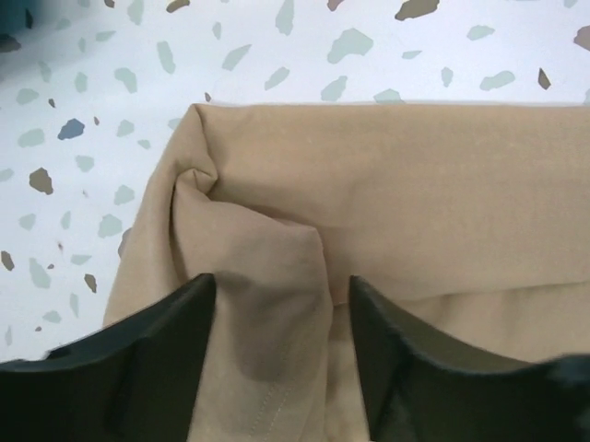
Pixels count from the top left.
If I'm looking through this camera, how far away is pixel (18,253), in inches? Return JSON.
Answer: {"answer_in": 8.9}
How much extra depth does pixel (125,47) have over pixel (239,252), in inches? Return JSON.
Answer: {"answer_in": 2.2}
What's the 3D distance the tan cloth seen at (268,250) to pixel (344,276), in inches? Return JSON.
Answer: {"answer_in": 1.9}
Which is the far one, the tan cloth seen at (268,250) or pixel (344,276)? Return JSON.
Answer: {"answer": "pixel (344,276)"}
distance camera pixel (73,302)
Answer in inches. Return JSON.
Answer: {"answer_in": 8.6}
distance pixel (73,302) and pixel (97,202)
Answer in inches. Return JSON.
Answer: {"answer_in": 2.5}
